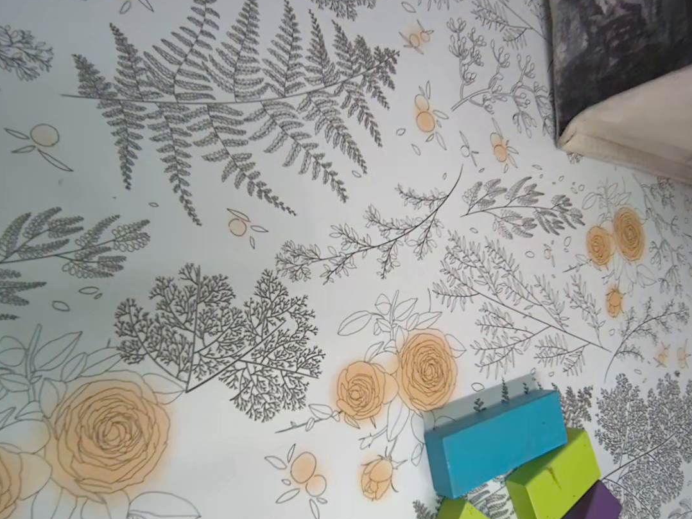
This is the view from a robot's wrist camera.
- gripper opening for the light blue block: 33 mm
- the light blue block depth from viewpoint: 220 mm
